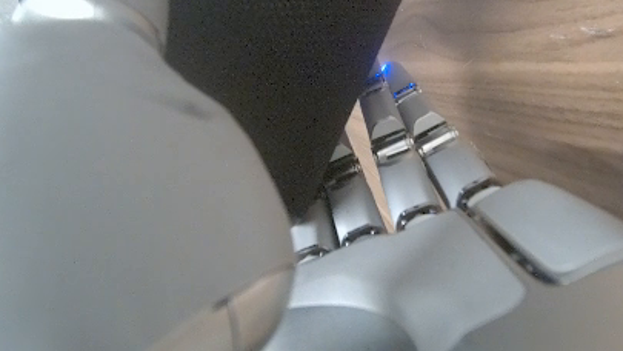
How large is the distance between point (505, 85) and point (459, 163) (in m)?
0.112

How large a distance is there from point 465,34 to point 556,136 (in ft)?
0.282

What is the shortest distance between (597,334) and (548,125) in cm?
13.5

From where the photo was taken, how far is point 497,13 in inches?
6.73

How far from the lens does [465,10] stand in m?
0.198

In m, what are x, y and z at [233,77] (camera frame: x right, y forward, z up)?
(-0.019, 0.089, 0.023)

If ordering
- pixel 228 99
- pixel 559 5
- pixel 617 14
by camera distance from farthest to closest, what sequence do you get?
pixel 559 5
pixel 617 14
pixel 228 99

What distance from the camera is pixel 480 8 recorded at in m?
0.183

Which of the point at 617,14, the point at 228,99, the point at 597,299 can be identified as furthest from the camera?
the point at 617,14

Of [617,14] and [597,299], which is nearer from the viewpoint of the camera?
[597,299]

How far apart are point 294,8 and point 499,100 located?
0.492 feet

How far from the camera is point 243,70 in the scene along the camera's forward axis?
0.088 metres

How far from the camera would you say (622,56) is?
11.2 cm

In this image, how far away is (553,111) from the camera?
0.486ft

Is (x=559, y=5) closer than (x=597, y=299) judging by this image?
No

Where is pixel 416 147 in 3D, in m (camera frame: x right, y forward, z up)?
(0.034, 0.107, 0.009)

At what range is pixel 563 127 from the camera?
0.143m

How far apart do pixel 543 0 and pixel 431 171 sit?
0.109 m

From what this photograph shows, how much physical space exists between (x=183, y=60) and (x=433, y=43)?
208 millimetres

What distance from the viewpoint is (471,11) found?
0.191m

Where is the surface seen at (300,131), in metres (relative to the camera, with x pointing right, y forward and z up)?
(-0.002, 0.098, 0.012)

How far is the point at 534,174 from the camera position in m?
0.167
